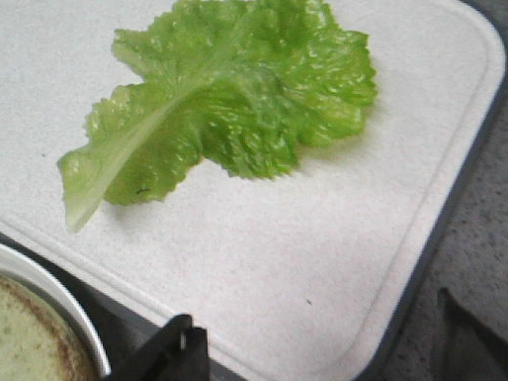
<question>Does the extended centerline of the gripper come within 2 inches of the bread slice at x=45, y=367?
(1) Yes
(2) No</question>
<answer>(2) No</answer>
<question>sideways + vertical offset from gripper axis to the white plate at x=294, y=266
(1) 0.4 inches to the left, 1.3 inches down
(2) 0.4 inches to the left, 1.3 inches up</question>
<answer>(1) 0.4 inches to the left, 1.3 inches down</answer>
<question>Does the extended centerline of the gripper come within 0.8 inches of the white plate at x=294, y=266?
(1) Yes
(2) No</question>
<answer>(2) No</answer>
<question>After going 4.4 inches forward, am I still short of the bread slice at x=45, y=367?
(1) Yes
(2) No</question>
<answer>(2) No</answer>
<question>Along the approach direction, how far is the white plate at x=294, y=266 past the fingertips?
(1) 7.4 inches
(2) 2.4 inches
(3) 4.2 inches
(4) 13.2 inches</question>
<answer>(3) 4.2 inches</answer>
